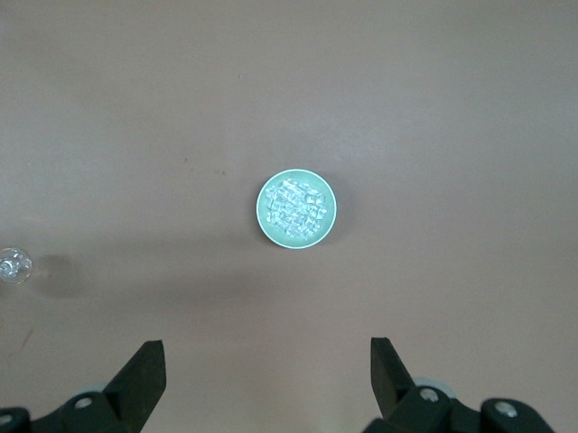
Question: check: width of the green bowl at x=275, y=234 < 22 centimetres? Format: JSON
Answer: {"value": true}

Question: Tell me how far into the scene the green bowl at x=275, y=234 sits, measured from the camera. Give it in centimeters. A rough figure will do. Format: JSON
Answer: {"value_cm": 61}

